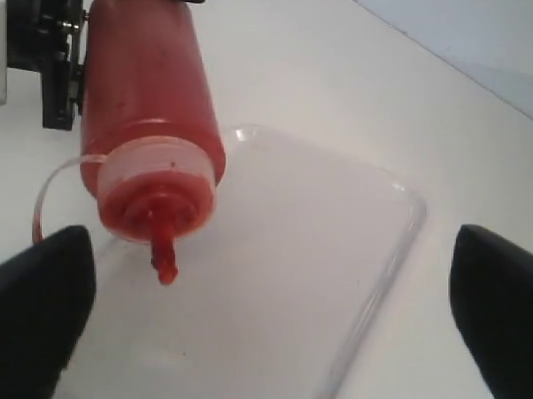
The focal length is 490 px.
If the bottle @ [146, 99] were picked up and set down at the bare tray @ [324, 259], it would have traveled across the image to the right.
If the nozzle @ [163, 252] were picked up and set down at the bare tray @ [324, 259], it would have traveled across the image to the right.
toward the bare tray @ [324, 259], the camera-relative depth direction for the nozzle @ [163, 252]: farther
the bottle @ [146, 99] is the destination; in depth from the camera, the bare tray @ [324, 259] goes closer
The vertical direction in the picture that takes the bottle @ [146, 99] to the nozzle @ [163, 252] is down.
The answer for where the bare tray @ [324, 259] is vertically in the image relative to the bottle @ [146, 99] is down.
